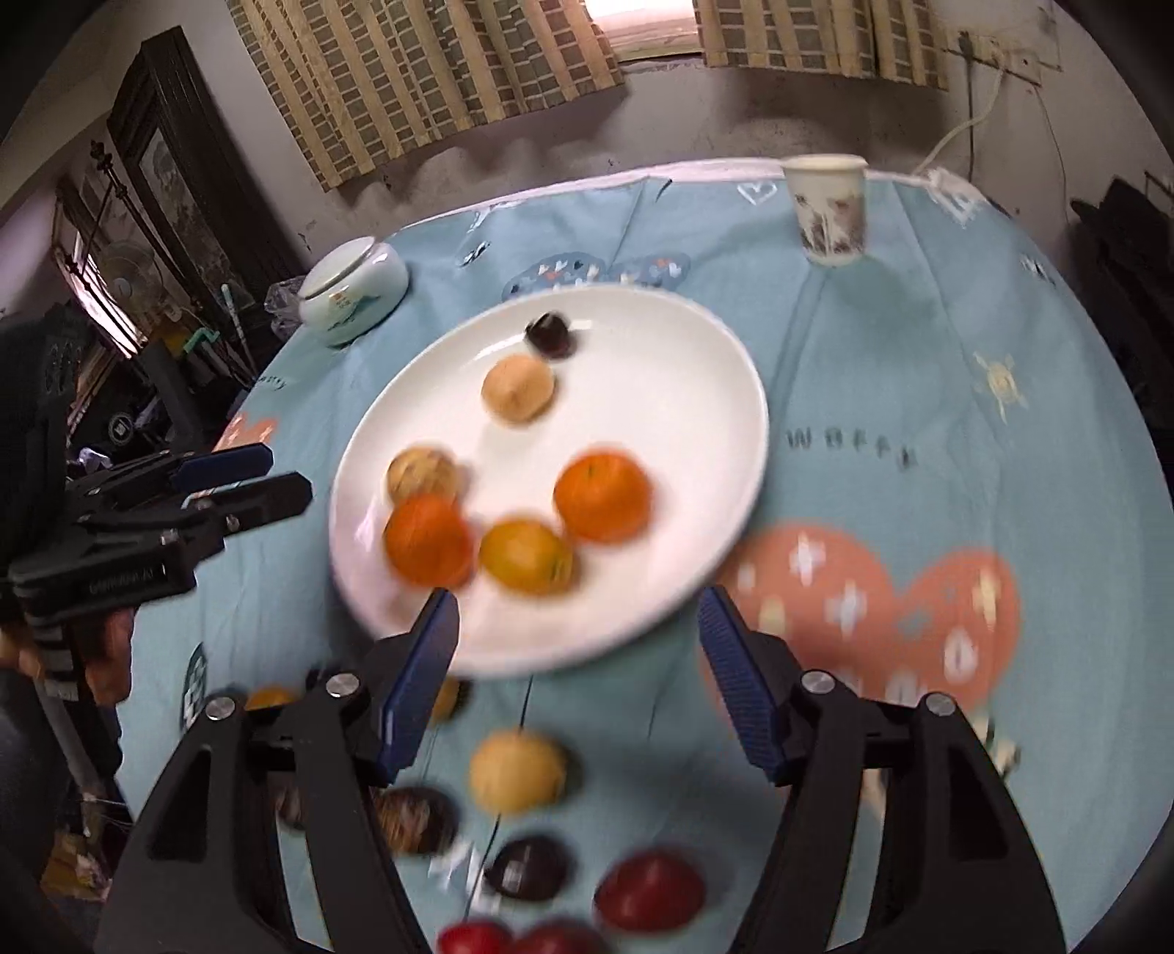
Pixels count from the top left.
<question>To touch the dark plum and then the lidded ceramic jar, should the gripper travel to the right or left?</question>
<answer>left</answer>
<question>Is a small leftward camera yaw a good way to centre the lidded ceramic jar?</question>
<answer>yes</answer>
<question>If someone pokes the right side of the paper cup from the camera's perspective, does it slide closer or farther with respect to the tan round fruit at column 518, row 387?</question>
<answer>closer</answer>
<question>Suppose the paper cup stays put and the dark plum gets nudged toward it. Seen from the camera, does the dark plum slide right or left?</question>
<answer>right</answer>
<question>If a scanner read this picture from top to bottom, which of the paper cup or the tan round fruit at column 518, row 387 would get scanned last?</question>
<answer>the tan round fruit</answer>
